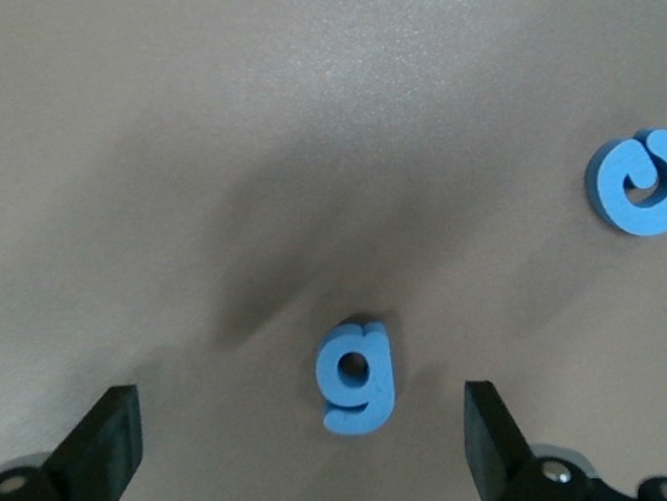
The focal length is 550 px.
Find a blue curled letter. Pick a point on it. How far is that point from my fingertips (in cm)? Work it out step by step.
Where the fingertips would meet: at (303, 390), depth ~ 16.4 cm
Blue curled letter: at (642, 160), depth ~ 16.7 cm
Forward = object depth - fingertip depth = 16.7 - 16.4 = 0.3 cm
Right of the fingertips ~ 10.3 cm
Down from the fingertips ~ -6.9 cm
Total distance = sqrt(forward**2 + right**2 + down**2) = sqrt(0.3**2 + 10.3**2 + (-6.9)**2) = 12.4 cm
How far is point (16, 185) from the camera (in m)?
0.172
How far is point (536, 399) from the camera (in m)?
0.180
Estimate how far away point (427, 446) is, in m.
0.181
